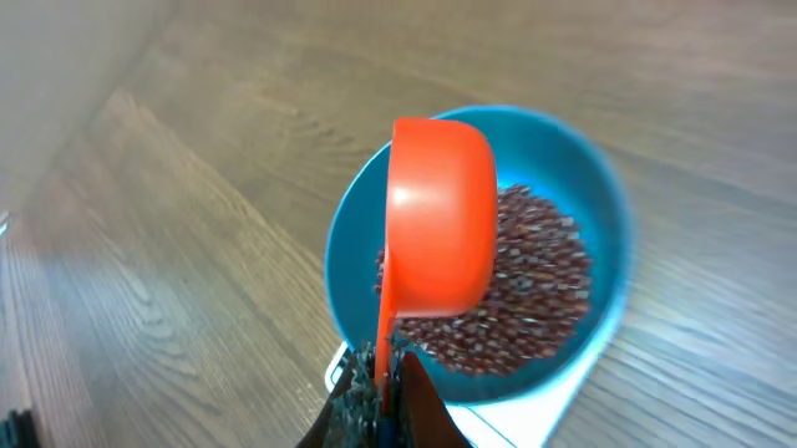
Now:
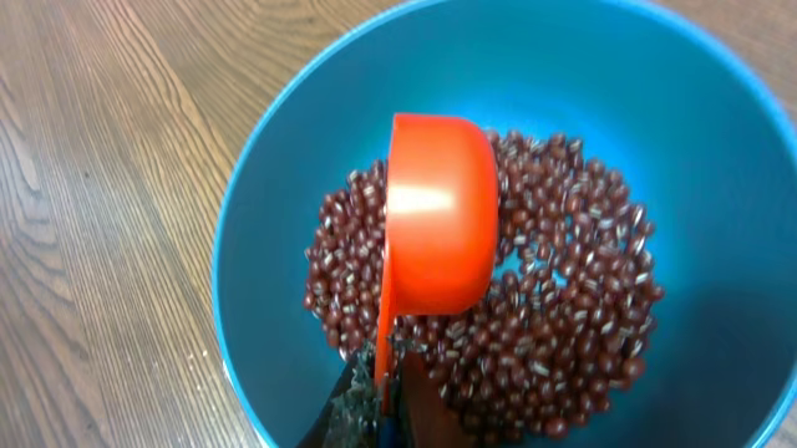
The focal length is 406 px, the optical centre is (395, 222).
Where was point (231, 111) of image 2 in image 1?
[287, 210]
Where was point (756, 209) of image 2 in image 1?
[607, 207]
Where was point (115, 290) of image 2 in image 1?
[229, 359]
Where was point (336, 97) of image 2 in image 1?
[375, 192]
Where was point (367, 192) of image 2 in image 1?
hidden
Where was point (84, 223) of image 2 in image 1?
[192, 316]
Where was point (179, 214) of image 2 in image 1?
[266, 292]
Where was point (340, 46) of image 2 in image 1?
[373, 164]
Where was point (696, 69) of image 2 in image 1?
[563, 143]
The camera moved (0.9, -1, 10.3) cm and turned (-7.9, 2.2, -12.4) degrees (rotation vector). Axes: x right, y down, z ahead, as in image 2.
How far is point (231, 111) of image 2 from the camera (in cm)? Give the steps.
Same point in image 1: (287, 210)
Lens distortion: small
With the camera's turn undone = (287, 210) rotated by (7.9, -2.2, 12.4) degrees = (280, 128)
Parallax in x = 280 - 231 = 49 px
Pixels from centre = 280 - 395 = -115 px
Depth = (focal length * move right - pixels from centre * move ahead) / parallax = (406 * 0.9 - (-115) * 10.3) / 49 = (365.4 - (-1184.5)) / 49 = 1549.9 / 49 = 31.6 cm
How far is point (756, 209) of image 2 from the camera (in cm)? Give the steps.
Same point in image 1: (607, 207)
Lens distortion: small
With the camera's turn undone = (607, 207) rotated by (7.9, -2.2, 12.4) degrees = (593, 196)
Parallax in x = 593 - 756 = -163 px
Pixels from centre = 593 - 395 = 198 px
Depth = (focal length * move right - pixels from centre * move ahead) / parallax = (406 * 0.9 - 198 * 10.3) / (-163) = (365.4 - 2039.4) / (-163) = -1674 / (-163) = 10.3 cm
